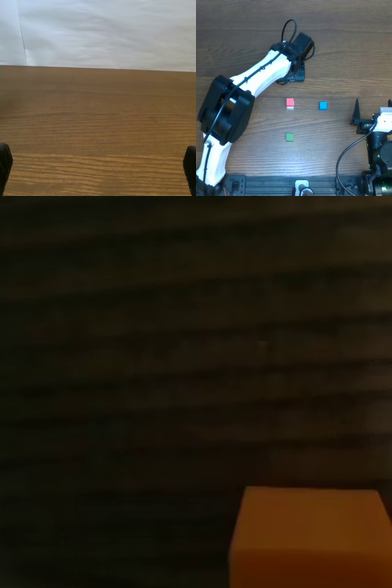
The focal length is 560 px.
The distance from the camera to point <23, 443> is 0.12 m.
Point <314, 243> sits 0.10 m from the camera.
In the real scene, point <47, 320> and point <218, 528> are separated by 0.05 m, point to point.
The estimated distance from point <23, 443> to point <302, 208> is 0.07 m.
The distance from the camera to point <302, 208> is 0.10 m.
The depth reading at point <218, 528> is 0.11 m.
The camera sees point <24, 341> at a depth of 0.11 m.
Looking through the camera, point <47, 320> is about 0.11 m away.
